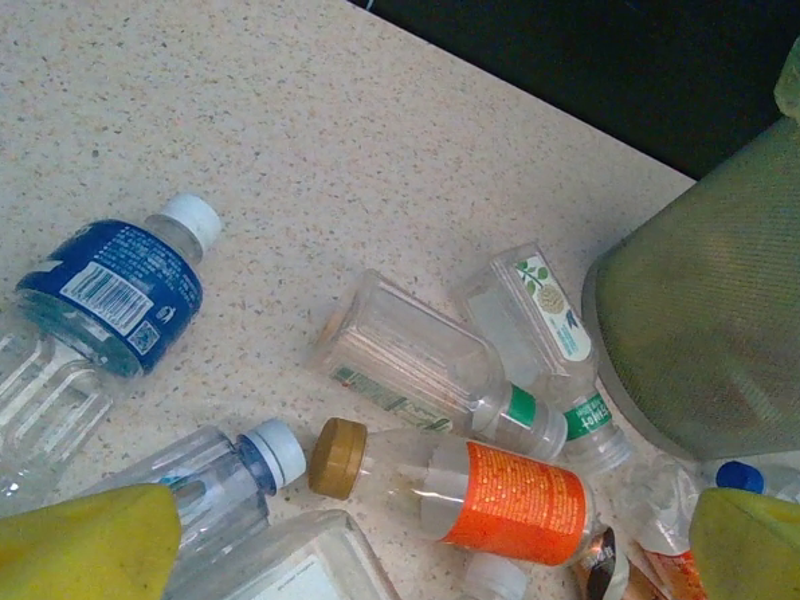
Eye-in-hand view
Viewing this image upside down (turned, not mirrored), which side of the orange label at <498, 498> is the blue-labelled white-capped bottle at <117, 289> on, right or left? right
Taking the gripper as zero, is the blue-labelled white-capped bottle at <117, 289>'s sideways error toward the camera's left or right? left
